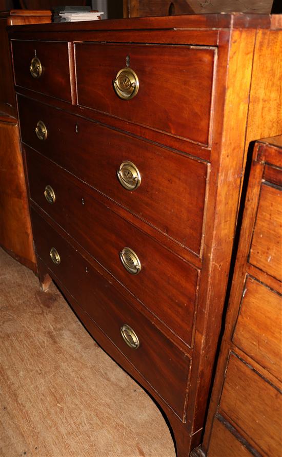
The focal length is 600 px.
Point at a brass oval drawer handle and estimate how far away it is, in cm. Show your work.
Position in the image: (126, 83)
Endpoints: (126, 68), (126, 99)
Size in pixels = 99 - 68 = 31 px
True size: about 5.9 cm
Distance = focal length * true size / size in pixels = 600 * 5.9 / 31 = 114.2 cm
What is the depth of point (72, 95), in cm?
131.6
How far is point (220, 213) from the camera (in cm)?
104.9
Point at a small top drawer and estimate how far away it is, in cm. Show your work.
Position in the image: (153, 83)
Endpoints: (76, 67), (210, 100)
Size in pixels = sqrt((210 - 76)^2 + (100 - 67)^2) = 138 px
True size: about 24.8 cm
Distance = focal length * true size / size in pixels = 600 * 24.8 / 138 = 107.8 cm
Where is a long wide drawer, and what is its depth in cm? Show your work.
Position in the image: (117, 318)
Endpoints: (31, 211), (185, 398)
Size in pixels = sqrt((185 - 31)^2 + (398 - 211)^2) = 242 px
True size: about 57.1 cm
Distance = focal length * true size / size in pixels = 600 * 57.1 / 242 = 141.6 cm
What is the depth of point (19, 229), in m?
1.91
